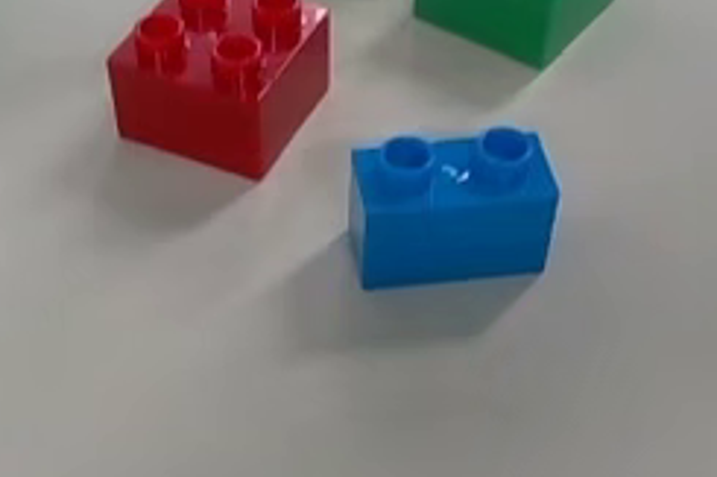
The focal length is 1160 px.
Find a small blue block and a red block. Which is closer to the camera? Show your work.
Small blue block: pixel (460, 209), depth ~ 18.8 cm
Red block: pixel (218, 77), depth ~ 20.9 cm
Compare the depths: 18.8 < 20.9
Answer: small blue block
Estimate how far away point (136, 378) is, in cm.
19.0
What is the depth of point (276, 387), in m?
0.188
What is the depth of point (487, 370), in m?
0.188
